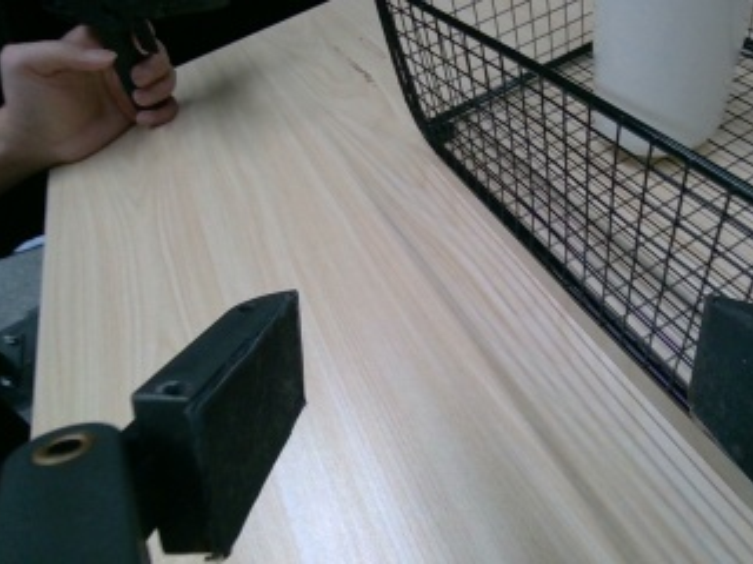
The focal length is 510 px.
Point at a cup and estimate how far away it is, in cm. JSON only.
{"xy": [667, 59], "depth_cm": 22.3}
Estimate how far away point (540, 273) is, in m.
0.249
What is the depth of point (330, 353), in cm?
24.4
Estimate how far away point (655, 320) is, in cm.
21.7
